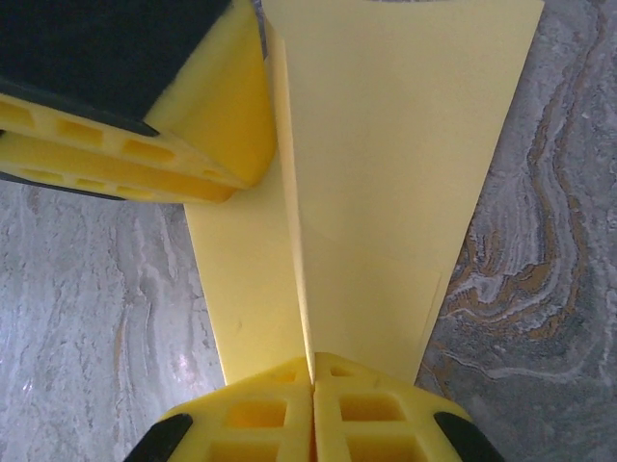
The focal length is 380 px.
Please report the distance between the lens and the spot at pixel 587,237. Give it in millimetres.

99 mm.

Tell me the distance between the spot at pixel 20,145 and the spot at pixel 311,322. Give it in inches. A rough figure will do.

3 in.

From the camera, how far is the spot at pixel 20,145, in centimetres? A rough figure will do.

9 cm.

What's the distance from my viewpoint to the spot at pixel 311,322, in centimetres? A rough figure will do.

11 cm.

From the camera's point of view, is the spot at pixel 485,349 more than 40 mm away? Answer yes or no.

Yes.

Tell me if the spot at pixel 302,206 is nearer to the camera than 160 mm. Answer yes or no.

Yes.

